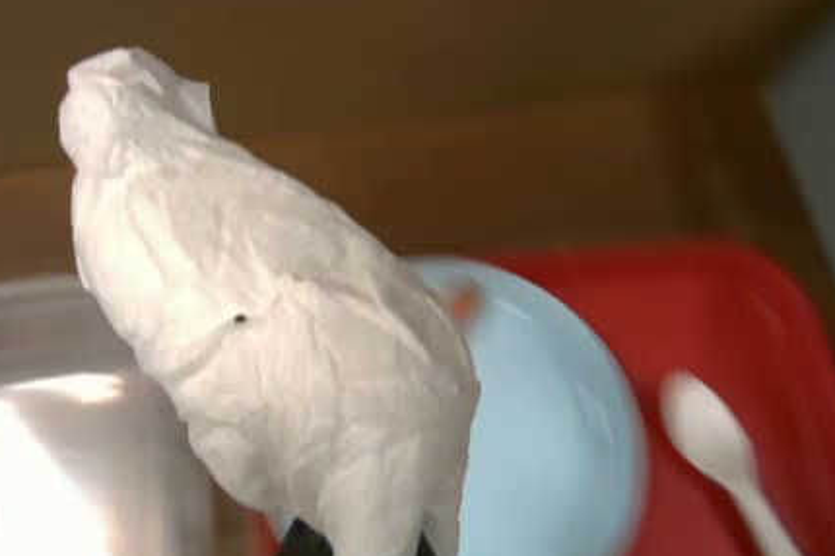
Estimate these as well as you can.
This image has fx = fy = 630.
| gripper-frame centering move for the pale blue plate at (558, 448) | Right by 103 mm, down by 144 mm. |
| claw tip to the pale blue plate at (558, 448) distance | 260 mm. |
